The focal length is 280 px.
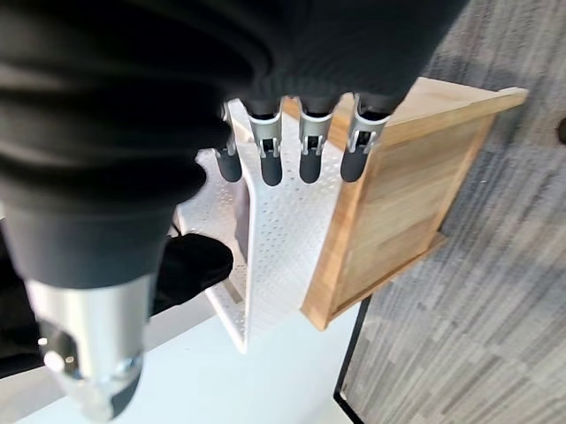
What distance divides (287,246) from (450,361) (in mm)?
835

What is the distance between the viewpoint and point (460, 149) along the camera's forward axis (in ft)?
1.484

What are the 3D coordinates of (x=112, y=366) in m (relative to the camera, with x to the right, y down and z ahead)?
(-0.040, 0.036, 0.072)

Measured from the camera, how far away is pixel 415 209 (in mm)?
472

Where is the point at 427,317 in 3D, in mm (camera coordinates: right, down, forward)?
(475, 277, 844)

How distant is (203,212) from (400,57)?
45.3cm

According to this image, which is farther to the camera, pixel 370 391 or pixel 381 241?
pixel 370 391

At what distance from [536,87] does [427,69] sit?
0.649 ft

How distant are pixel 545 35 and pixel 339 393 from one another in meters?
1.404

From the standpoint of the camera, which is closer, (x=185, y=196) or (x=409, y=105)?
(x=185, y=196)

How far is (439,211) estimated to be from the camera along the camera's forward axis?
565mm

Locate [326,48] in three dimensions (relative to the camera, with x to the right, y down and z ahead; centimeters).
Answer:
(1.3, -4.0, 6.3)

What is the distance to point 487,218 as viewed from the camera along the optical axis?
625 millimetres

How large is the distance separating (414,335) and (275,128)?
980 mm

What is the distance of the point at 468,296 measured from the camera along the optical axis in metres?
0.731

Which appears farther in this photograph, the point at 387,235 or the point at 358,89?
the point at 387,235

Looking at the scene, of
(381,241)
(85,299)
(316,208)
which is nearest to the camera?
(85,299)

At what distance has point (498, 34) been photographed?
50.2 cm

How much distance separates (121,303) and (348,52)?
0.078 metres

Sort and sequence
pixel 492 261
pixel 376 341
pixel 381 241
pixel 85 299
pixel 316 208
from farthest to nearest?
pixel 376 341 → pixel 492 261 → pixel 381 241 → pixel 316 208 → pixel 85 299

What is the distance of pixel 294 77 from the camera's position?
6.9 cm

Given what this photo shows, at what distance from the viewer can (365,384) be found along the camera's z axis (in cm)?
116.4

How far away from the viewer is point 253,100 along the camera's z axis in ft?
0.246
